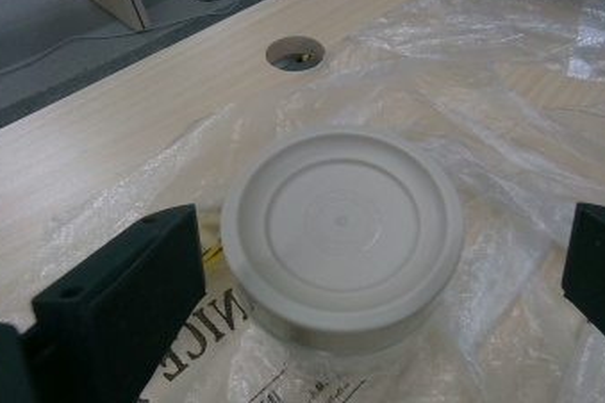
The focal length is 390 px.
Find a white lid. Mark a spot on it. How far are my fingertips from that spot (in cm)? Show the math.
Where the fingertips would meet: pixel (386, 211), depth ≈ 11.2 cm
White lid: pixel (341, 229), depth ≈ 13.0 cm
Forward = object depth - fingertip depth = 13.0 - 11.2 = 1.8 cm
Right of the fingertips ≈ -1.3 cm
Down from the fingertips ≈ 0.7 cm
Straight-line distance = √(forward² + right² + down²) = √(1.8² + (-1.3)² + 0.7²) = 2.3 cm
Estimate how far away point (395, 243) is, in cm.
12.6
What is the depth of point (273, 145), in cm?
14.1
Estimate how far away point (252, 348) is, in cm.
18.0
